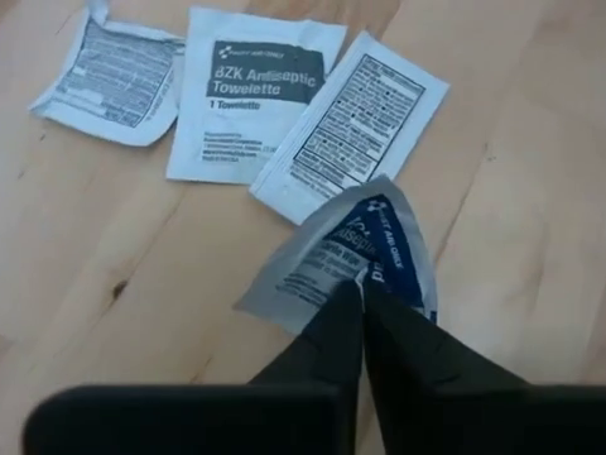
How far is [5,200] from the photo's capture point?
10.4cm

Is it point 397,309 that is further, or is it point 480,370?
point 397,309

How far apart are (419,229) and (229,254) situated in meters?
0.04

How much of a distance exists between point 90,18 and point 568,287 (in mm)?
139

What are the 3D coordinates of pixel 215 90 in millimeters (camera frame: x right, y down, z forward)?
(-22, -35, 106)

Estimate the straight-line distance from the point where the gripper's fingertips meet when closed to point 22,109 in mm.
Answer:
102

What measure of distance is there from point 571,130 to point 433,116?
0.03 m

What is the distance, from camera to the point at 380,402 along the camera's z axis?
0.08 meters

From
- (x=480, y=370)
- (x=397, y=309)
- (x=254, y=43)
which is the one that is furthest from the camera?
(x=254, y=43)

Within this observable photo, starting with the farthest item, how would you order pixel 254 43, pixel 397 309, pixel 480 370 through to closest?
pixel 254 43
pixel 397 309
pixel 480 370

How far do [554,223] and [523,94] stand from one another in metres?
0.03

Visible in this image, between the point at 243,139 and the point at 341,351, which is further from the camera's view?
the point at 243,139

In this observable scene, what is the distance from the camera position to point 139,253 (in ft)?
0.32

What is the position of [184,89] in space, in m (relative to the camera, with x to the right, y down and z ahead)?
(-0.030, -0.035, 0.107)

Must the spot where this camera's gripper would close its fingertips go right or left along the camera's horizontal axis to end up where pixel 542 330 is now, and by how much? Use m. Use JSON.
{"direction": "right", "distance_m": 0.037}

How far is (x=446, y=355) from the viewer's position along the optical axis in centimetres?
6.5

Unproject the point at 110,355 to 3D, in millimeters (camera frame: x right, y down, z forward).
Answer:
(-43, 29, 94)

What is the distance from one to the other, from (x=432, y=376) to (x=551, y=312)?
4.6 centimetres

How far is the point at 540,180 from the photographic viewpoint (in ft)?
0.31

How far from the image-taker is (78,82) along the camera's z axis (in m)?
0.11

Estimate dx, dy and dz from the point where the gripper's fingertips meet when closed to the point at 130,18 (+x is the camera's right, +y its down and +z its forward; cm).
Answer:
(-6.3, -7.6, 0.5)

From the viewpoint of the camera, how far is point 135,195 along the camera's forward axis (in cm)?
10.2

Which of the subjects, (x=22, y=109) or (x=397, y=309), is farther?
(x=22, y=109)

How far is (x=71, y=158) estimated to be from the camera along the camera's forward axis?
10.5 cm

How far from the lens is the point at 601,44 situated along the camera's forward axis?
100mm
